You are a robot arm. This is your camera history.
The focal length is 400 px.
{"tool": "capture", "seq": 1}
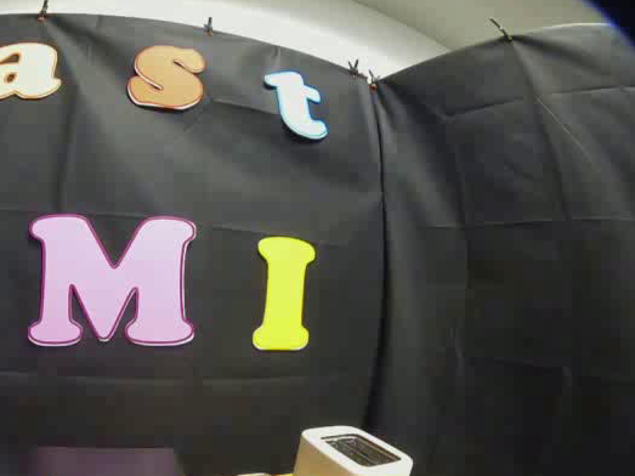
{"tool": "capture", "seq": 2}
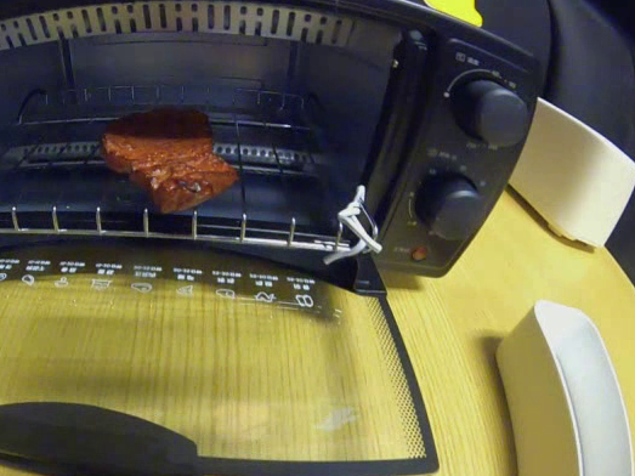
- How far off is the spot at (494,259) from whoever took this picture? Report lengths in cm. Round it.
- 34 cm.
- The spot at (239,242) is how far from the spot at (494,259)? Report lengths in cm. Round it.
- 25 cm.
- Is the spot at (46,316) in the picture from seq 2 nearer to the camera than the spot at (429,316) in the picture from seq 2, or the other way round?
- The spot at (46,316) in the picture from seq 2.
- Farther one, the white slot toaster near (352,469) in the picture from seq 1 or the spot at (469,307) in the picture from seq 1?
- The spot at (469,307) in the picture from seq 1.
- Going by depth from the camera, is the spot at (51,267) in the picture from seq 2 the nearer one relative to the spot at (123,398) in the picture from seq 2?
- No.
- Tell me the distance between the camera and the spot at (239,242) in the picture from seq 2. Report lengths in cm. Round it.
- 20 cm.
